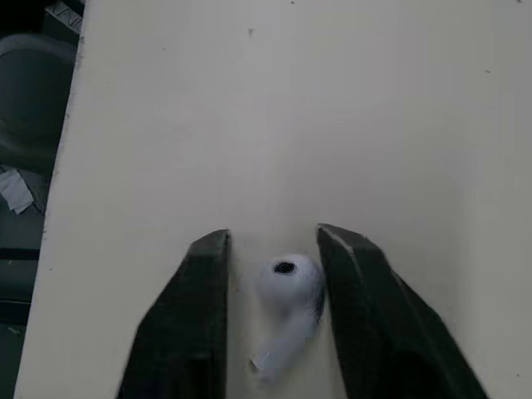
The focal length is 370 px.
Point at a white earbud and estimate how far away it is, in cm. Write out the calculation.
Location: (292, 279)
Edges: (283, 370), (294, 254)
Size in the image = √((294 − 283)² + (370 − 254)²) = 117 px
Physical size ≈ 2.8 cm
Depth = focal length × physical size / size in the image = 370 × 2.8 / 117 = 8.9 cm
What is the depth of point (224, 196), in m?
0.106
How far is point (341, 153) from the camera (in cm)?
10.4
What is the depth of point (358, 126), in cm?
10.4
